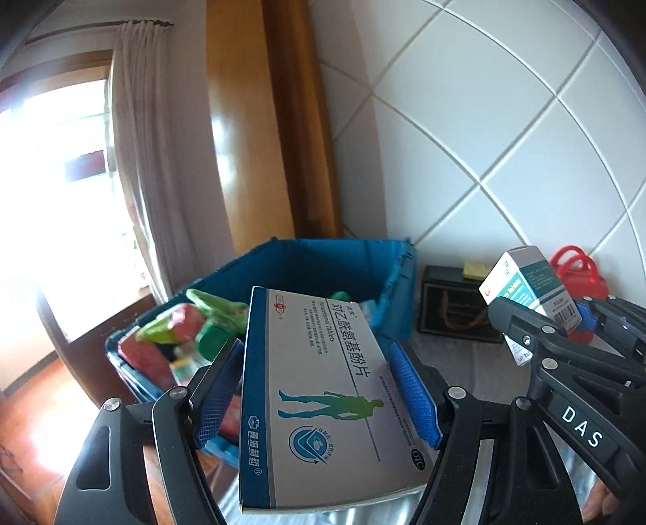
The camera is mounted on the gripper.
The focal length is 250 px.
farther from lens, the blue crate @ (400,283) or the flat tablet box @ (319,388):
blue crate
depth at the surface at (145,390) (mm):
219
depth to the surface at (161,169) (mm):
1048
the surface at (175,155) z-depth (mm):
1119
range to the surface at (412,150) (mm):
607
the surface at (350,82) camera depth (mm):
592
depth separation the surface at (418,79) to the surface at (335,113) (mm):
161
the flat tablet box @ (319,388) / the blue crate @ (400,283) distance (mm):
323
